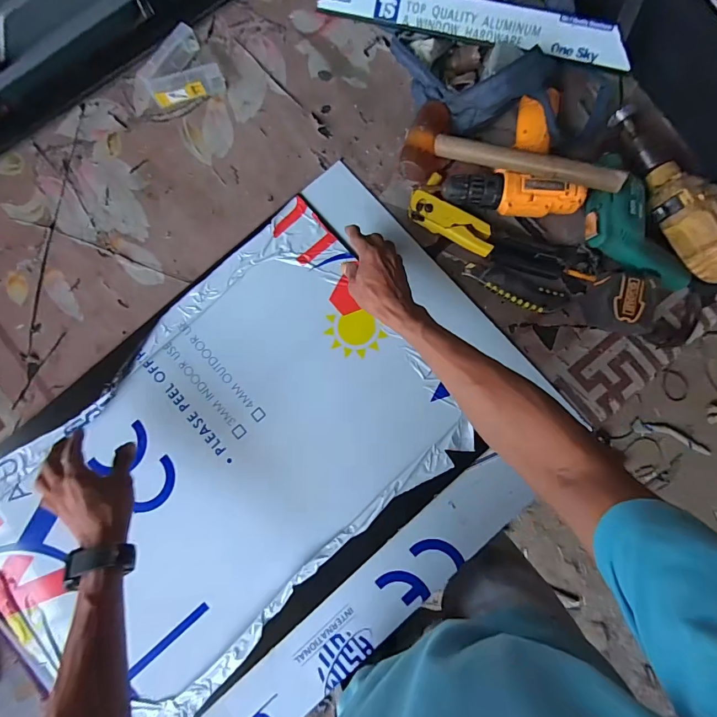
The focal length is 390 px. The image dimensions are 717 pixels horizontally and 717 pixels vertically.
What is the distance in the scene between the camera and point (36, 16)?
57.5 centimetres

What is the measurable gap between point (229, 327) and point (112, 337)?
0.563 feet

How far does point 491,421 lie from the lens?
0.361 meters

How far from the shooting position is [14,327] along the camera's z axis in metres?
0.566

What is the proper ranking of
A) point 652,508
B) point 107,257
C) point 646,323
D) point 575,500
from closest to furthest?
point 652,508, point 575,500, point 646,323, point 107,257

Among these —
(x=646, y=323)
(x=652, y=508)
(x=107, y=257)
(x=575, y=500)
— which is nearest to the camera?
(x=652, y=508)

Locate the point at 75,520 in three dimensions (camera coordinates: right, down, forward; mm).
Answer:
(-299, 172, 417)

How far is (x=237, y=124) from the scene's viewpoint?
0.591m

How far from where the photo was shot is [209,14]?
0.606 m

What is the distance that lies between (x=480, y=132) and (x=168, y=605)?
80.3 cm

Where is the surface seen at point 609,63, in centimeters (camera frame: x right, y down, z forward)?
(31.5, -37.0, 49.5)

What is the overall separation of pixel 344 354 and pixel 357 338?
0.028m

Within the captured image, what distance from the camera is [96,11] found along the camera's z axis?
1.838 feet

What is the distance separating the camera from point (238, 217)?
22.86 inches

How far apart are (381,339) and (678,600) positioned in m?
0.409

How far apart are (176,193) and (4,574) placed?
0.573 meters

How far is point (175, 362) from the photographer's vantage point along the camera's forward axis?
557 mm

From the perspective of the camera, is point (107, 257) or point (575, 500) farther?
point (107, 257)

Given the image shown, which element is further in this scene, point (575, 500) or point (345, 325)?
point (345, 325)

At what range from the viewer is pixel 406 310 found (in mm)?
442

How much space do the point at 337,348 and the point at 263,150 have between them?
1.039ft

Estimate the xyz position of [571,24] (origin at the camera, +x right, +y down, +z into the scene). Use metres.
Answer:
(0.269, -0.421, 0.497)

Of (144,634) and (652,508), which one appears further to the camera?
(144,634)
